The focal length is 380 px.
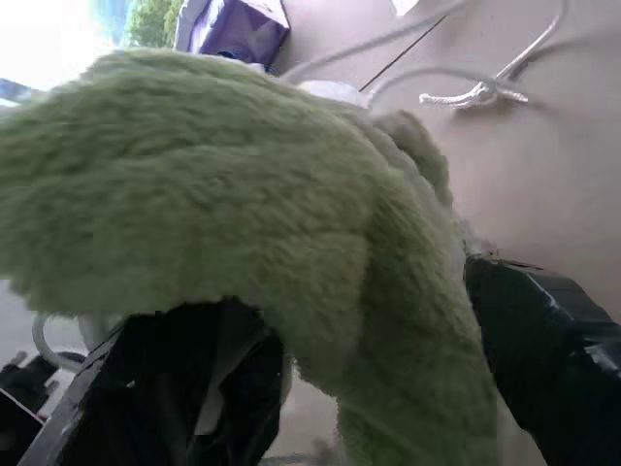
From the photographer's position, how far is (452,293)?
6.2 centimetres

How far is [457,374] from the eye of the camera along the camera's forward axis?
0.205 ft

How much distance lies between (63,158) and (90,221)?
1.0 centimetres

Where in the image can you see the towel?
(242, 195)

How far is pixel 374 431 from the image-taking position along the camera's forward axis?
7.0 cm

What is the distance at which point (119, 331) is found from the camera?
0.064 meters

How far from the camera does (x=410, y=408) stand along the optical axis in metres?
0.065

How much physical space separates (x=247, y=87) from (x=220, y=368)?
0.054 meters

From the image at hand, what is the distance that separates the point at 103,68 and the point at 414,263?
0.061 meters

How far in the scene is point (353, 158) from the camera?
6.1 centimetres

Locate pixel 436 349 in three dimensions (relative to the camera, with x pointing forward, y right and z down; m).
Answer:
(0.063, 0.022, 0.019)

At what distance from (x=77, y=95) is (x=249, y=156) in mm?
28

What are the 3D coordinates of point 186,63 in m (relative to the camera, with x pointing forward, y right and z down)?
(0.065, -0.020, -0.029)

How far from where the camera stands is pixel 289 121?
6.0 centimetres

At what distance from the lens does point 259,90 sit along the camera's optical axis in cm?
6.3
